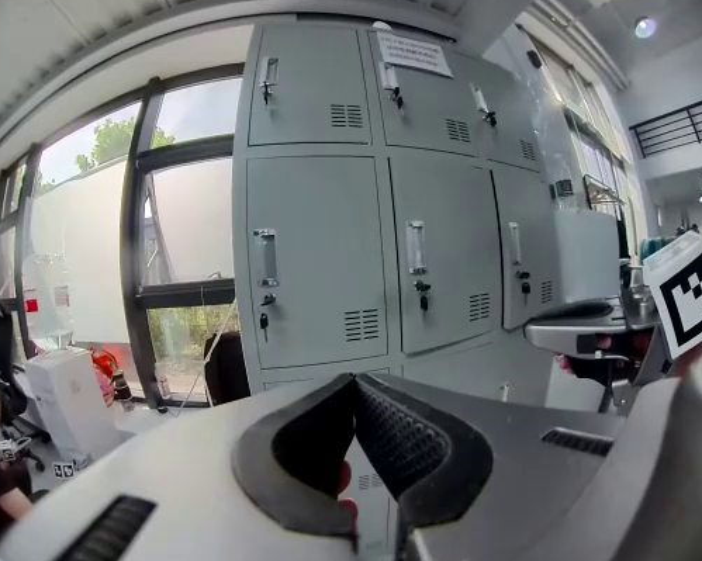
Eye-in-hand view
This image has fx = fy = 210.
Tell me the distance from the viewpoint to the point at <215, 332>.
About 105.0 cm
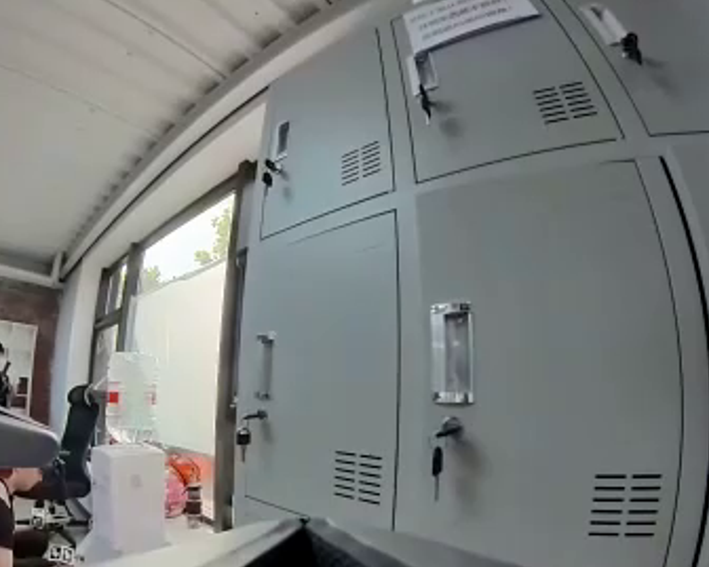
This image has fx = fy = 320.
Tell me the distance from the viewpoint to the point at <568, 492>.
About 22.8 cm
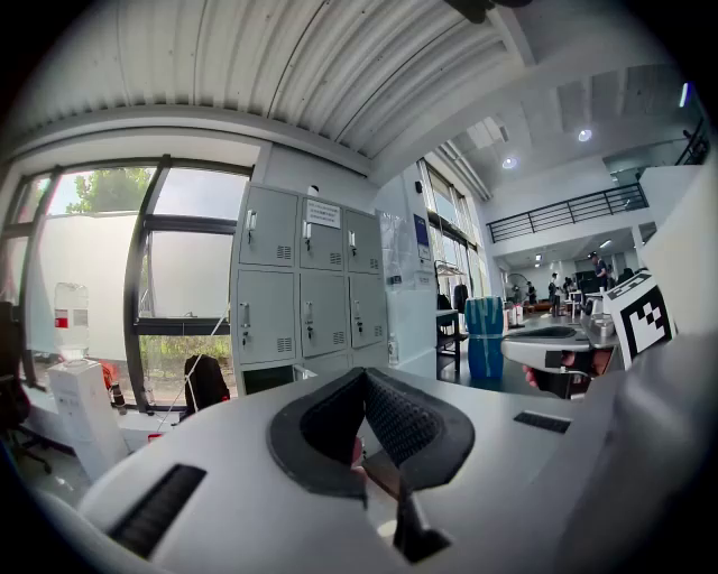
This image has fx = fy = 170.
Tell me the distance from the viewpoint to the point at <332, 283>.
About 91.9 cm
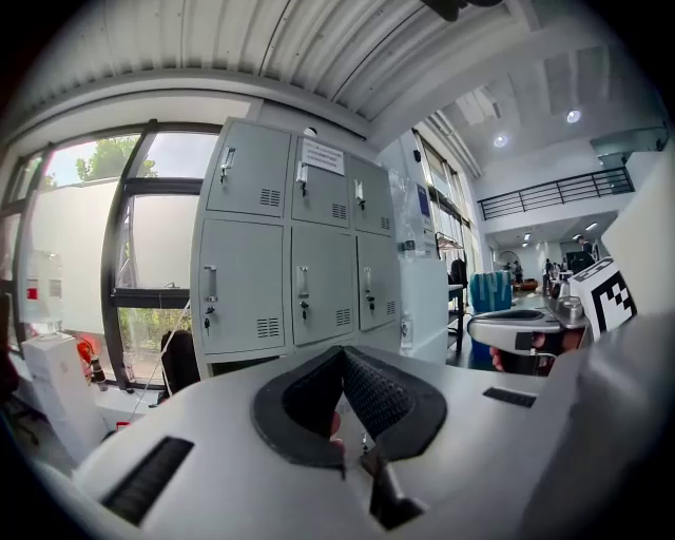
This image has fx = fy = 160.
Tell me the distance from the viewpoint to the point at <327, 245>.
About 61.0 cm
